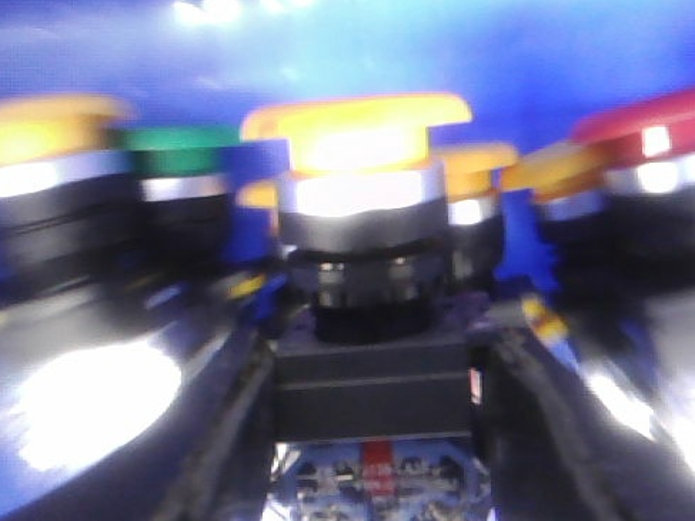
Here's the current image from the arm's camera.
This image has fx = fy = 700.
| greater camera distance (the red button at column 675, row 127, the green button at column 174, row 149) | The green button |
| more remote of the point at column 151, row 23 and the point at column 413, row 340 | The point at column 151, row 23 |
| depth of the yellow button at column 356, row 149 | 4.4 in |
